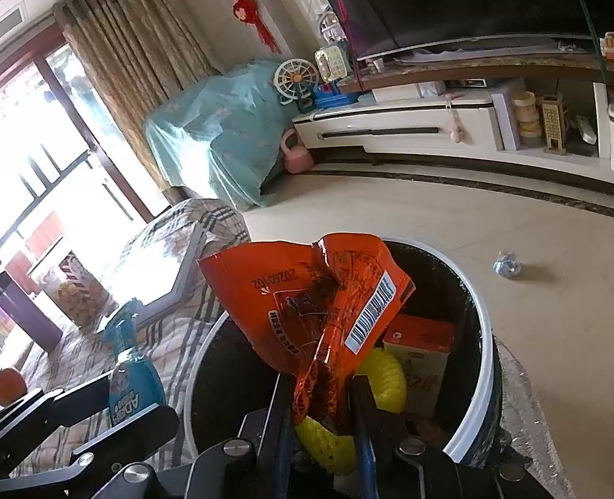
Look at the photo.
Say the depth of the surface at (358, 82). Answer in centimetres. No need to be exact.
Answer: ~133 centimetres.
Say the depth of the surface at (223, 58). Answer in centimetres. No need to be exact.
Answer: ~237 centimetres.
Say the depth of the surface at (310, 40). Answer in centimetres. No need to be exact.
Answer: ~173 centimetres.
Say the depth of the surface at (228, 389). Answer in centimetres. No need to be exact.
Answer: ~23 centimetres.
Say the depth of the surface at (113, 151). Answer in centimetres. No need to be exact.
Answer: ~225 centimetres.
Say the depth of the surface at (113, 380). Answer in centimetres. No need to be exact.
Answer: ~15 centimetres.
